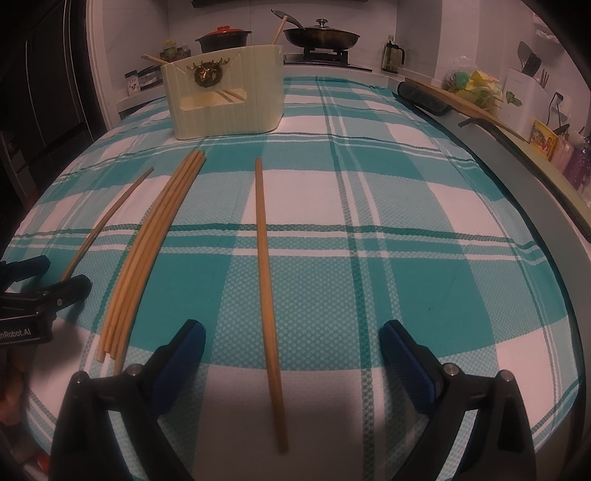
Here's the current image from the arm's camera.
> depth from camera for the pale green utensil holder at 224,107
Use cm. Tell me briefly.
Depth: 23.5 cm.
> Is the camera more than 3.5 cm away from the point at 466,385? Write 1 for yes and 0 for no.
1
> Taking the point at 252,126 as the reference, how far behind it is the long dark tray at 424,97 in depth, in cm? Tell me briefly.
Around 9.3 cm, I think.
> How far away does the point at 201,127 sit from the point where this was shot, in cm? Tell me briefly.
Depth: 25.8 cm.
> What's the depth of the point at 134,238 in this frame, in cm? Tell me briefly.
Maybe 15.2 cm.
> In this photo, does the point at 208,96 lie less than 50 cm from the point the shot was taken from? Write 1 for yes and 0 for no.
1
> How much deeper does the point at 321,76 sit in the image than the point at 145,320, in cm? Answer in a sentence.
That's about 43.5 cm.
